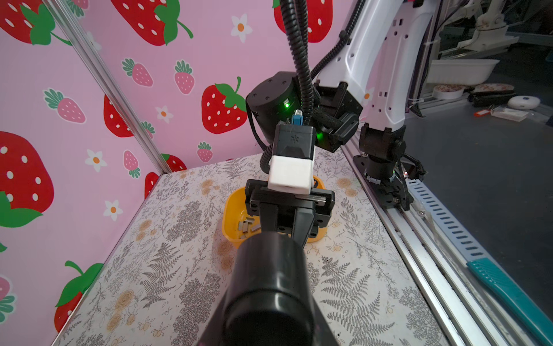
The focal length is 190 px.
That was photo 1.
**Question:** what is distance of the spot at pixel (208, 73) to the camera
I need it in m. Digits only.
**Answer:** 0.639

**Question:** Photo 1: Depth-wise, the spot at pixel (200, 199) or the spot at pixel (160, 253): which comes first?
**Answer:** spot at pixel (160, 253)

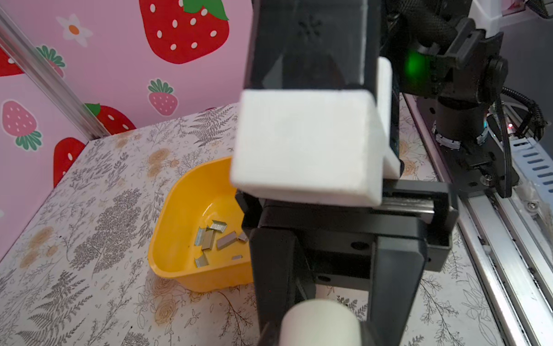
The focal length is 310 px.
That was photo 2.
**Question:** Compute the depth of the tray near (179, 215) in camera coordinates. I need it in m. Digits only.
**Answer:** 0.443

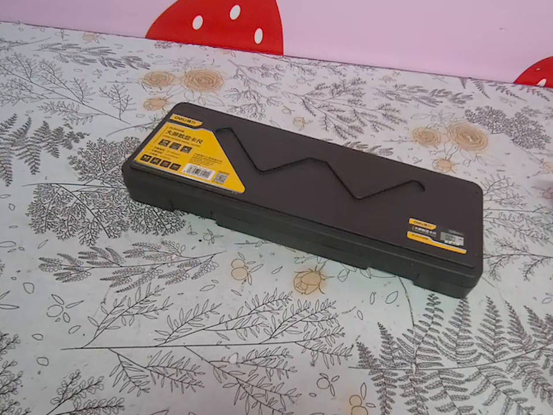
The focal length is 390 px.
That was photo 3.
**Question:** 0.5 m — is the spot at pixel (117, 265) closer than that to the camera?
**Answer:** yes

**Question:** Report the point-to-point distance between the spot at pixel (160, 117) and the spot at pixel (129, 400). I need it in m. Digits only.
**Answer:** 0.235

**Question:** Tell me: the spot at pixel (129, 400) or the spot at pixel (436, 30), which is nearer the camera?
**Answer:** spot at pixel (129, 400)

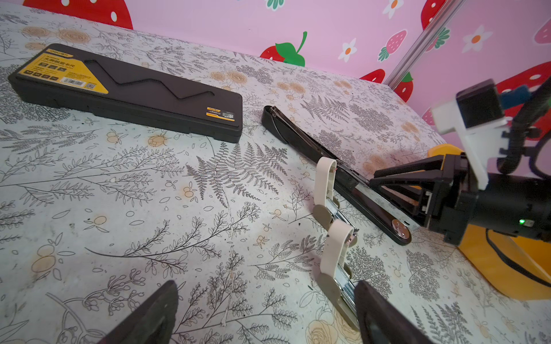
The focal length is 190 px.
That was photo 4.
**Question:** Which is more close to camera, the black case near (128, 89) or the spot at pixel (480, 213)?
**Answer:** spot at pixel (480, 213)

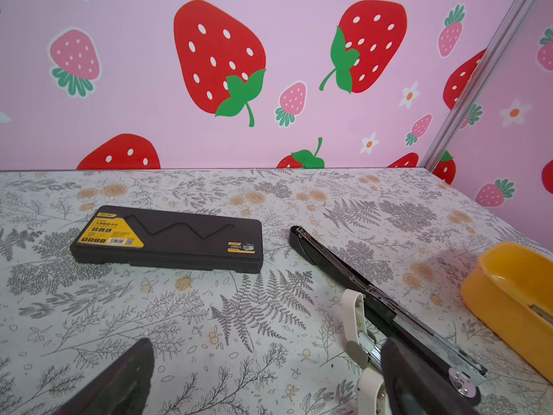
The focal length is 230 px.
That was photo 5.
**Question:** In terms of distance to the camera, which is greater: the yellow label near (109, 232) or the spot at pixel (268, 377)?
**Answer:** yellow label near (109, 232)

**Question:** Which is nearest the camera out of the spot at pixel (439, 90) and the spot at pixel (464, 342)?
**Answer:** spot at pixel (464, 342)

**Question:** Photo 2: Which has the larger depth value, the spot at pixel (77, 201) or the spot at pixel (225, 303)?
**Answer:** spot at pixel (77, 201)

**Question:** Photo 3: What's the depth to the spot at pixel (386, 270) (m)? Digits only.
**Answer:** 0.250

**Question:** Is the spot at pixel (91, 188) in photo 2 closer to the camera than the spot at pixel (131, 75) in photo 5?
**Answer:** no

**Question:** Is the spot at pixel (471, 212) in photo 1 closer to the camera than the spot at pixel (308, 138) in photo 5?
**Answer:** yes

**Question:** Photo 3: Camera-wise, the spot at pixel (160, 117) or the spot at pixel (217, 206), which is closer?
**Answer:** spot at pixel (217, 206)

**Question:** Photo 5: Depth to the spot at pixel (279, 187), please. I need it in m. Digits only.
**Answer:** 0.531

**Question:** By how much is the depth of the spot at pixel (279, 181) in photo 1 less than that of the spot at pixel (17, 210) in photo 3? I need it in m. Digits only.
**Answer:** 0.144

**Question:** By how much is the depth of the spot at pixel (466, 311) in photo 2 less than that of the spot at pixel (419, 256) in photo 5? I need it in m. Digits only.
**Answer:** 0.159

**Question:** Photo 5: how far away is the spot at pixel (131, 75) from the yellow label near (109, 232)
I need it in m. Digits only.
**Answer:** 0.284

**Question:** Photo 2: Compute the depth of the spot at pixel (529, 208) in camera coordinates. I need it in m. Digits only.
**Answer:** 0.306

